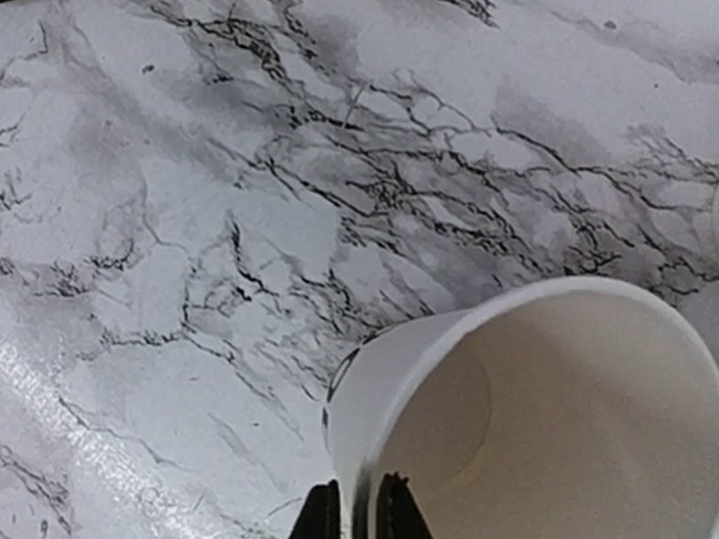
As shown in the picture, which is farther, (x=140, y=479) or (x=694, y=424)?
(x=140, y=479)

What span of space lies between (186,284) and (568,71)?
17.7cm

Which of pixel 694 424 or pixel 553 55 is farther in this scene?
pixel 553 55

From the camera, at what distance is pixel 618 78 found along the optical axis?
0.753ft

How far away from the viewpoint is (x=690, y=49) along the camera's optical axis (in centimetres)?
23.3

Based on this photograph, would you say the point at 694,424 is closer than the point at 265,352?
Yes

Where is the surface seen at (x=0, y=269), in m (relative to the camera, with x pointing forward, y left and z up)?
(0.213, 0.147, -0.003)

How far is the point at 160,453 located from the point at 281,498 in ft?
0.16

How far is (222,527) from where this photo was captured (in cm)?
21.1

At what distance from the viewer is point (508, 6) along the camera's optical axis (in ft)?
0.75

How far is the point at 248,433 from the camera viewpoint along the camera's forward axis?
214 mm

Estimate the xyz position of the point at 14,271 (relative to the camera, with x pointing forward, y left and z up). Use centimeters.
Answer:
(21.3, 14.0, -0.3)

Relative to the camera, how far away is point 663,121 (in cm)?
22.9

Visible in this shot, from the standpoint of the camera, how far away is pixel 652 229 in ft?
0.74

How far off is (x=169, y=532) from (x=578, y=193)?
0.688 feet

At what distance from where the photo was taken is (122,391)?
213 mm

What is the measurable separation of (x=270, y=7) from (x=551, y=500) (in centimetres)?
21.0

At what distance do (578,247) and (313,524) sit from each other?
17.5 centimetres

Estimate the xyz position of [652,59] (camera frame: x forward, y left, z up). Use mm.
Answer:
(231, -132, 91)

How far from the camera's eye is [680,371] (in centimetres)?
12.4

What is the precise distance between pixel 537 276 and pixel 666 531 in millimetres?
117
